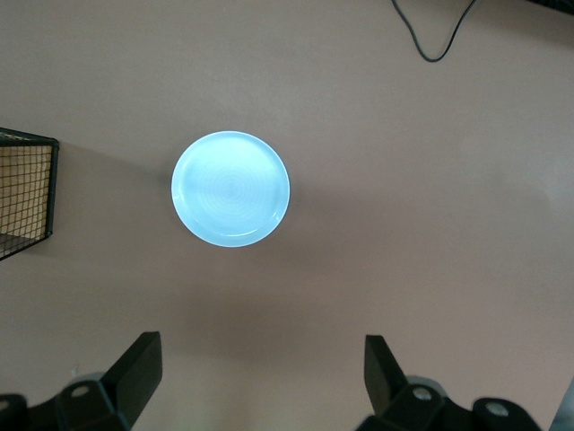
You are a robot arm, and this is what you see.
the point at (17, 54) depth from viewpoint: 0.50 meters
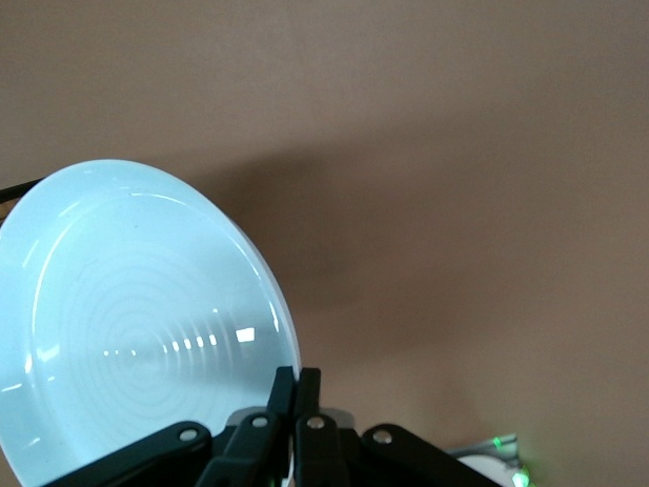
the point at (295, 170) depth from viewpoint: 0.47 meters
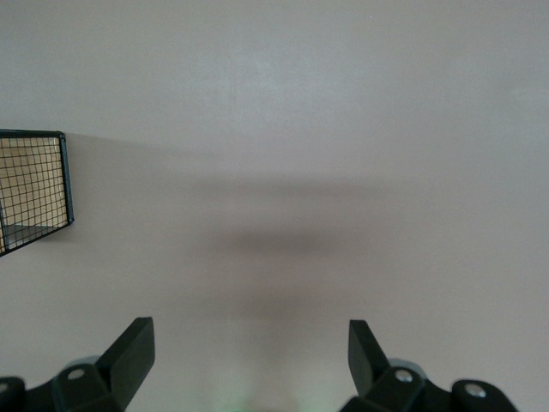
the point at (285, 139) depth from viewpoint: 0.55 meters
